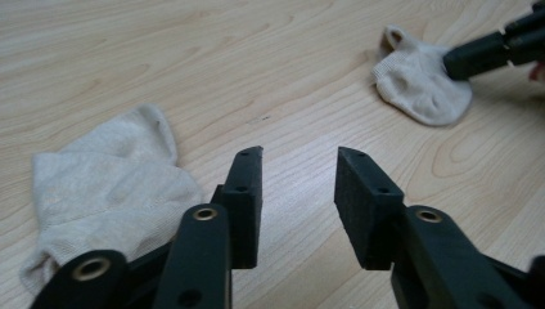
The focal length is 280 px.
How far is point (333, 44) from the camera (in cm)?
27.8
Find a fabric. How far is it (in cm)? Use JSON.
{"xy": [417, 86], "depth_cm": 22.1}
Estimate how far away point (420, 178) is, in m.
0.18
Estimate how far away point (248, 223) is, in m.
0.07
